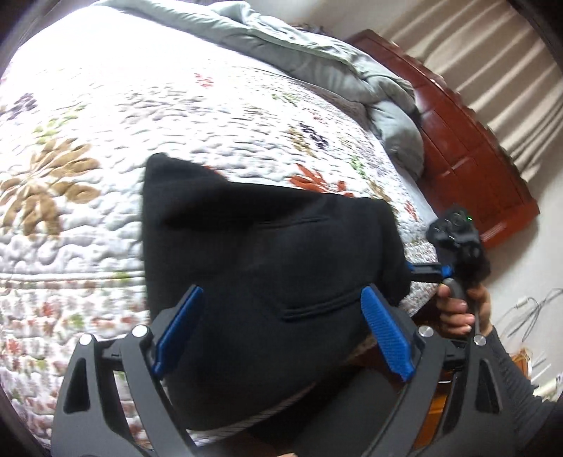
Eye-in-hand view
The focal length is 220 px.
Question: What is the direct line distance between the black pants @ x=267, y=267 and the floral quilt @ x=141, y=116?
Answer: 26 centimetres

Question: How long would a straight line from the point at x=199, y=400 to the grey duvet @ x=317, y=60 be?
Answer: 97 centimetres

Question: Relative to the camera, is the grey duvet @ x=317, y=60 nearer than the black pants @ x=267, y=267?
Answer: Nope

